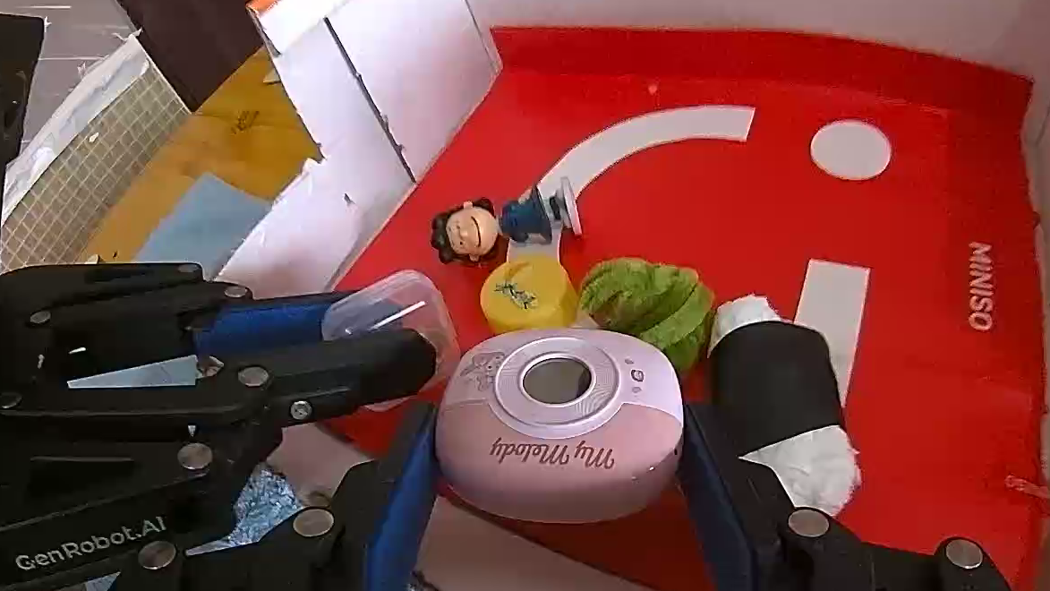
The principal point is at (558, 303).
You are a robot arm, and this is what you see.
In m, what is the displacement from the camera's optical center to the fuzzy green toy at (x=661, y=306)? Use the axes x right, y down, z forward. (0.028, 0.008, 0.143)
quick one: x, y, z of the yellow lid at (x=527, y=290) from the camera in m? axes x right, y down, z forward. (-0.009, 0.004, 0.167)
